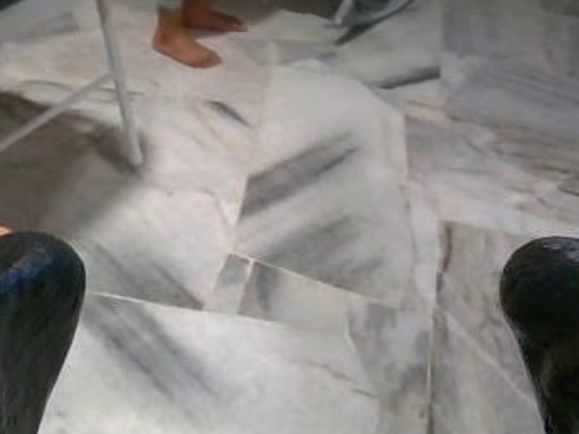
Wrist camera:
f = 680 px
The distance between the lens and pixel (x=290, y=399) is 37 in.
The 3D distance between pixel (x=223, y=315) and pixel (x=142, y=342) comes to 5 in.
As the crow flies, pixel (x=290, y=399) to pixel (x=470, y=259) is 18 in.
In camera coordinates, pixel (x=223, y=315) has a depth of 41 in.
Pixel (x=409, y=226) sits 49 in from the camera.
